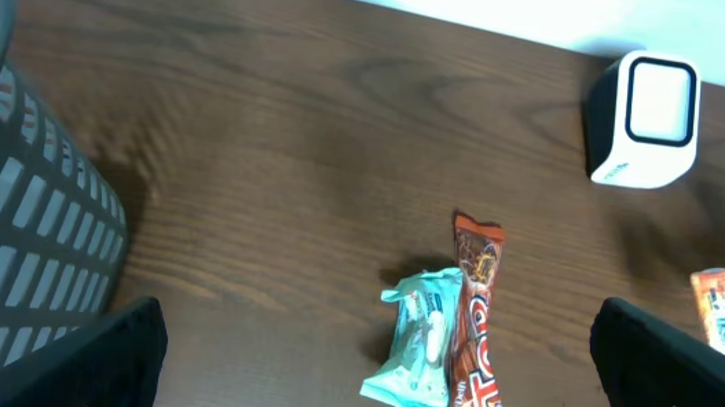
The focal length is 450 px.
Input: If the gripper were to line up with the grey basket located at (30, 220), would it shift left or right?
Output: left
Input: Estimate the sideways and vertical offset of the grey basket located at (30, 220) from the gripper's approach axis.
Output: left 17.7 cm / down 5.3 cm
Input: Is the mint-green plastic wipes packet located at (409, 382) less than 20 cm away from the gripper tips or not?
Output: nope
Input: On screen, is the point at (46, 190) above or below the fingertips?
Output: above
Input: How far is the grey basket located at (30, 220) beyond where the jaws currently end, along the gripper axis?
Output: approx. 11.9 cm
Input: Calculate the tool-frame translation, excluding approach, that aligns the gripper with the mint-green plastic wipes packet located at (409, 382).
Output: right 2.5 cm / down 23.4 cm
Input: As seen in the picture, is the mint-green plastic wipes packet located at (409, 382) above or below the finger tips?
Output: below
